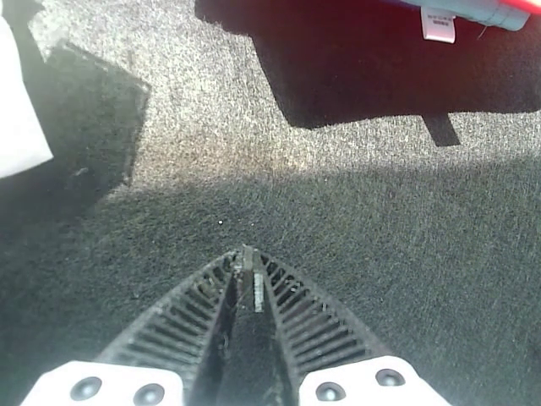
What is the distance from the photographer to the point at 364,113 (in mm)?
178

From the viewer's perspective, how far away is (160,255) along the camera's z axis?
14.6 centimetres

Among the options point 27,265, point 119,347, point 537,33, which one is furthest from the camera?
point 537,33

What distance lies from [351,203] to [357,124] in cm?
3.7

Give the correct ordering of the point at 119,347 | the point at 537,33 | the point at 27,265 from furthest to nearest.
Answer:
the point at 537,33 → the point at 27,265 → the point at 119,347

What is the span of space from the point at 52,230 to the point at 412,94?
166mm

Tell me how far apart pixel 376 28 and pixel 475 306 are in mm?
138

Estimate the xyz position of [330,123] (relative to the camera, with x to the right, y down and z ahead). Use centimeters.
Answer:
(2.9, -3.3, 17.3)

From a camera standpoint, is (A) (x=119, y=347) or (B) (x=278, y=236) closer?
(A) (x=119, y=347)

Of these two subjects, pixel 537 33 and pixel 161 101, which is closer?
pixel 161 101

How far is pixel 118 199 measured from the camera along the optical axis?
5.74 inches

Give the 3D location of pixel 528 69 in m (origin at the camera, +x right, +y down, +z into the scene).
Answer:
(0.141, -0.069, 0.207)

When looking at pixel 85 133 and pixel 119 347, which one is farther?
pixel 85 133

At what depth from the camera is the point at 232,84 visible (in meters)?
0.164

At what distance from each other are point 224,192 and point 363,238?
0.064 meters

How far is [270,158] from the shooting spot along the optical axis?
0.163 metres

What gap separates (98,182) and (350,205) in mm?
103

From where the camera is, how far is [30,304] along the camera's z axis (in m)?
0.134

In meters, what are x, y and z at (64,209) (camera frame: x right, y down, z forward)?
(-0.074, 0.004, 0.141)

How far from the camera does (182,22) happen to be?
0.534 ft

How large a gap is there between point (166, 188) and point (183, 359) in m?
0.080

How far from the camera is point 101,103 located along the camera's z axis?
149 mm

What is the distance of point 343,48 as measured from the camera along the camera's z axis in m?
0.181
